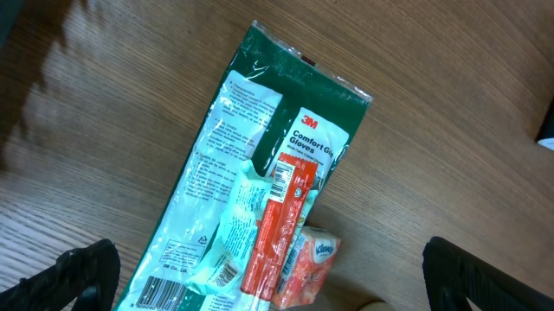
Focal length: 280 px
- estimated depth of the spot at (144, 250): 10.0 inches
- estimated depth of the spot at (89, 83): 9.0 inches
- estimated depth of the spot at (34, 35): 8.4 inches
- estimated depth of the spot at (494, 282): 2.5 inches
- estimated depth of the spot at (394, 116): 12.0 inches
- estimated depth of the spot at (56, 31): 8.6 inches
